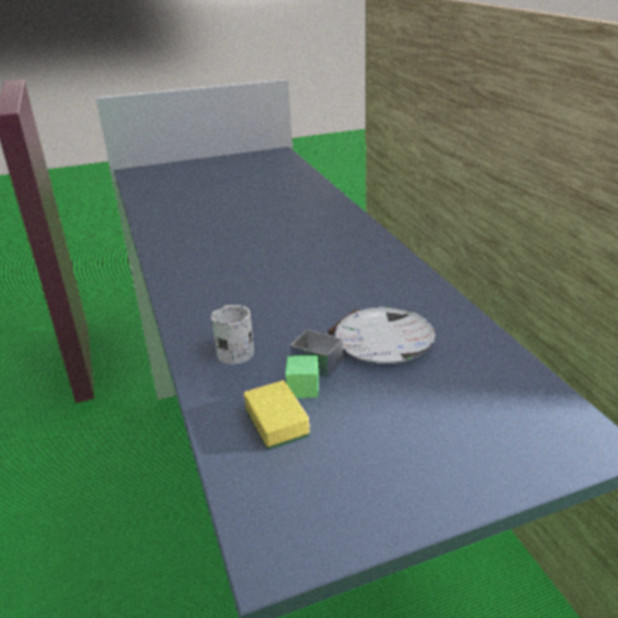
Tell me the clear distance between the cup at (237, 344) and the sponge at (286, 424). 0.12 meters
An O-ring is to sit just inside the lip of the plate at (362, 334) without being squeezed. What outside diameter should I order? 0.17 meters
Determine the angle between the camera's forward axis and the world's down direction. 59°
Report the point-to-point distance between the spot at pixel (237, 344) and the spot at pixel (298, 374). 0.15 meters
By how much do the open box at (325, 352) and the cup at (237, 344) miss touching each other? 0.08 meters
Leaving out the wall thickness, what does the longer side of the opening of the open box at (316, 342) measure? 0.07 meters
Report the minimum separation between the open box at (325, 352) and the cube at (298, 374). 0.01 meters
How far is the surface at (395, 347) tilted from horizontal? 0°
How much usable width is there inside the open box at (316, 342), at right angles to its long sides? 0.05 meters
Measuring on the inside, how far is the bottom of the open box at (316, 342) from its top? 0.04 meters
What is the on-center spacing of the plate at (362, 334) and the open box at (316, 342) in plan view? 0.13 meters
